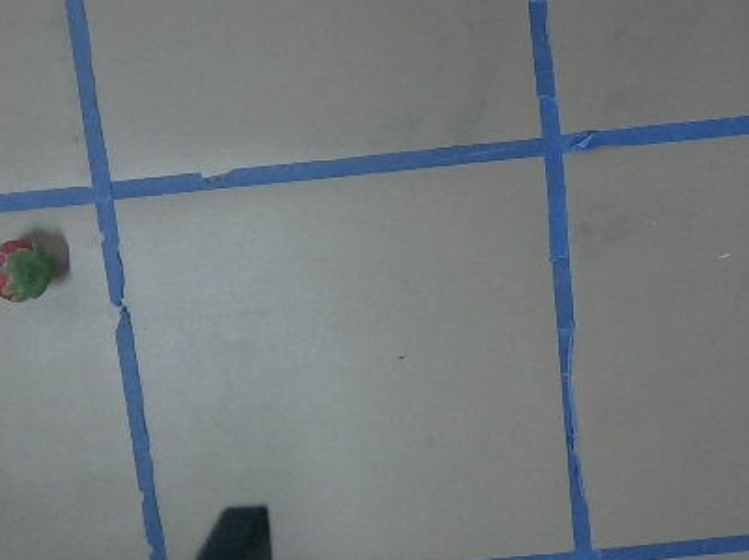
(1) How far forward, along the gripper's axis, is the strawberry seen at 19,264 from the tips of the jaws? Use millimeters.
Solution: 288 mm
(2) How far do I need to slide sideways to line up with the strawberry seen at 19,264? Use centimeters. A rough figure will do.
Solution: 25 cm left
